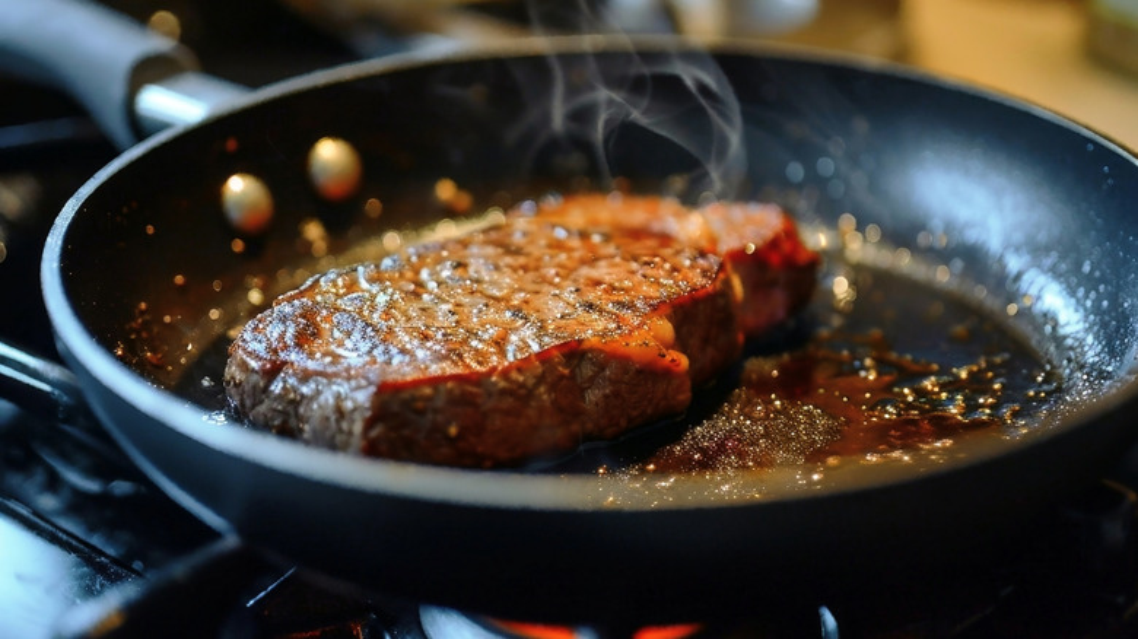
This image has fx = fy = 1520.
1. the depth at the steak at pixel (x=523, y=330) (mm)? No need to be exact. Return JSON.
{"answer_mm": 358}
